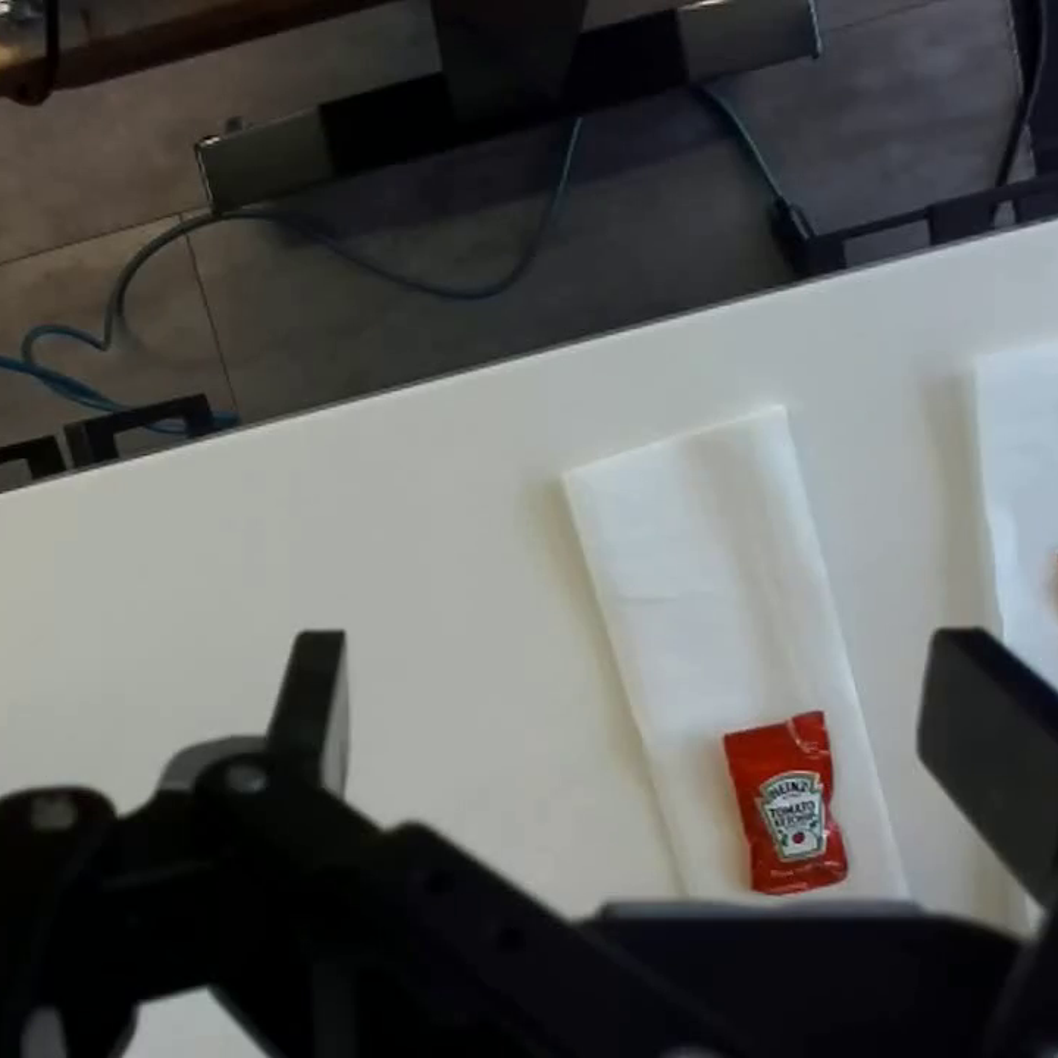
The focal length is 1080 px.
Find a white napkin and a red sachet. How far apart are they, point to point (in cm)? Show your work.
White napkin: pixel (695, 526), depth: about 39.2 cm
Red sachet: pixel (779, 769), depth: about 40.6 cm
Gap across the image: about 9.8 cm
Depth gap = 40.6 - 39.2 = 1.4 cm
Distance = sqrt(gap across the image^2 + depth gap^2) = sqrt(9.8^2 + 1.4^2) = 9.9 cm
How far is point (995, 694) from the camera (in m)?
0.138
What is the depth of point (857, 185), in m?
1.114
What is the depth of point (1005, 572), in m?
0.387
